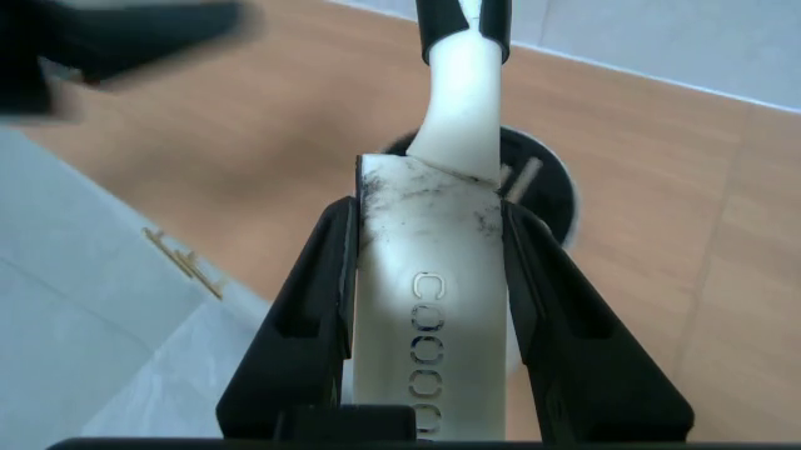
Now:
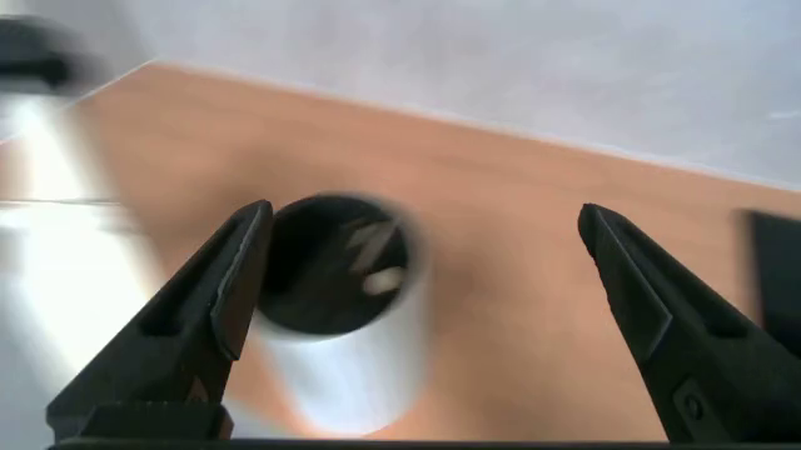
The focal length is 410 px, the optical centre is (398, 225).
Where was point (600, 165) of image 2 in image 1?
[759, 116]
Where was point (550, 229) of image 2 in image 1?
[690, 186]
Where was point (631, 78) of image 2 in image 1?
out of view
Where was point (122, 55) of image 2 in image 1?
out of view
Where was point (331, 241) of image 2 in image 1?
hidden
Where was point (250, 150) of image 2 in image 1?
[347, 76]
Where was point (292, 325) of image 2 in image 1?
hidden
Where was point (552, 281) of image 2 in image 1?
[692, 246]
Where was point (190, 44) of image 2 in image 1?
out of view
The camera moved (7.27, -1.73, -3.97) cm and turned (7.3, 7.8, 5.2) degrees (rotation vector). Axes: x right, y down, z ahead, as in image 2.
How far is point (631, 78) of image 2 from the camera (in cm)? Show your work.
Match in image 1: out of view, so can't triangulate
Depth by eye ≈ 62.3 cm
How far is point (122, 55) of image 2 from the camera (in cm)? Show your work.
Match in image 1: out of view, so can't triangulate
Depth by eye ≈ 99.5 cm
